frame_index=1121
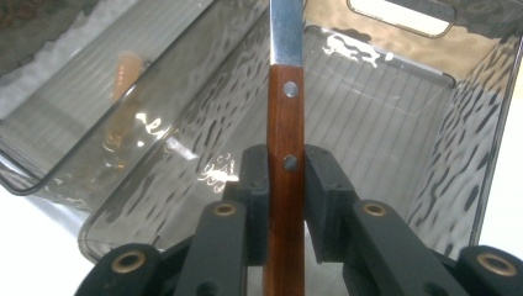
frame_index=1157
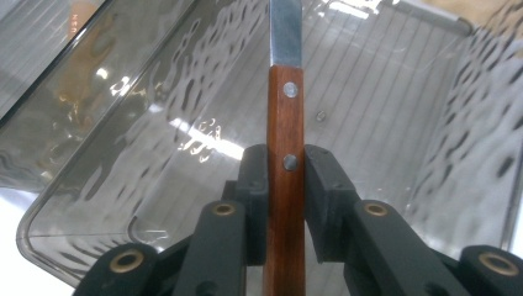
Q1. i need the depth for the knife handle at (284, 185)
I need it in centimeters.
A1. 9.2 cm

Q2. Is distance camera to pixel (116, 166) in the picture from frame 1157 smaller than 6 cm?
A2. no

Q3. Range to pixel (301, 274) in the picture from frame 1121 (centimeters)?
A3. 8.7 cm

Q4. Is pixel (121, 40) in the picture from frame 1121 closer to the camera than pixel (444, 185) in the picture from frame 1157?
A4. no

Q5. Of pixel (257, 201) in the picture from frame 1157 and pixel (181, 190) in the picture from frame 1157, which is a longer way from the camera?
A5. pixel (181, 190) in the picture from frame 1157

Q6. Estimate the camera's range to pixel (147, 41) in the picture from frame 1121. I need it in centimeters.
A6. 27.2 cm

